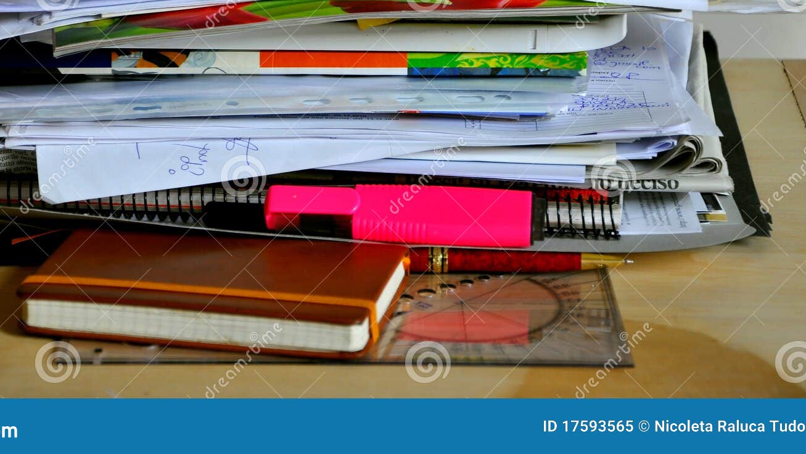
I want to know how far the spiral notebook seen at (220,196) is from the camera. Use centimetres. Roughly 63.6 centimetres.
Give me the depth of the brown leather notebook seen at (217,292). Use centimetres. Its depth is about 57.9 centimetres.
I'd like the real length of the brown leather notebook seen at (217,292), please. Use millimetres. 147 millimetres.
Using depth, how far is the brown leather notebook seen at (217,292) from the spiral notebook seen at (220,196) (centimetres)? Best guess: 6.6 centimetres.
